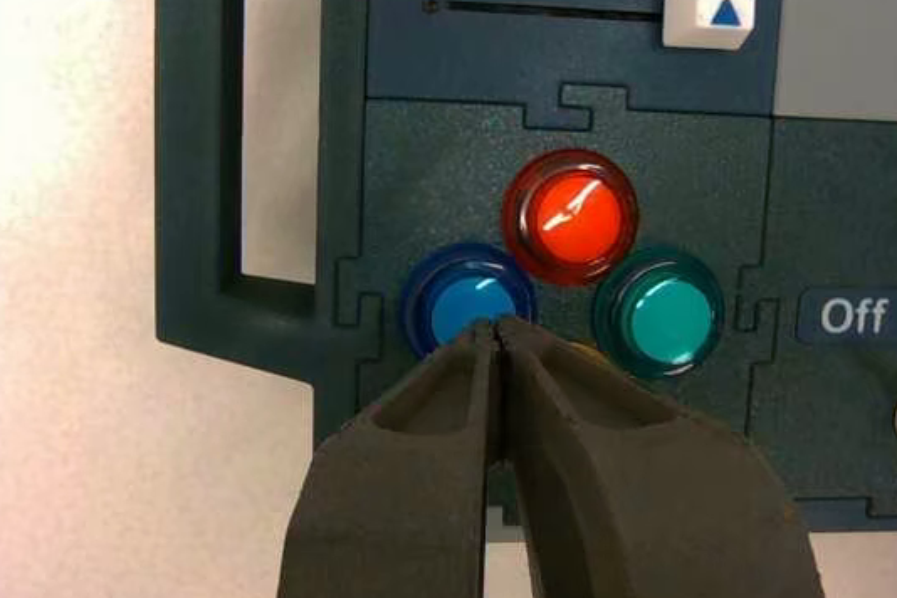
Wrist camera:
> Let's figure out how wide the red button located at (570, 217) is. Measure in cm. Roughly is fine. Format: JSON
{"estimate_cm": 3}
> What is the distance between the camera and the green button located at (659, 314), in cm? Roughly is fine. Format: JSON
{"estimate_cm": 17}
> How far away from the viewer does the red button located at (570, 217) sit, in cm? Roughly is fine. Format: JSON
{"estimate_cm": 17}
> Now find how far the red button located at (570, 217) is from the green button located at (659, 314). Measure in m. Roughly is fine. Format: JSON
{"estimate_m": 0.03}
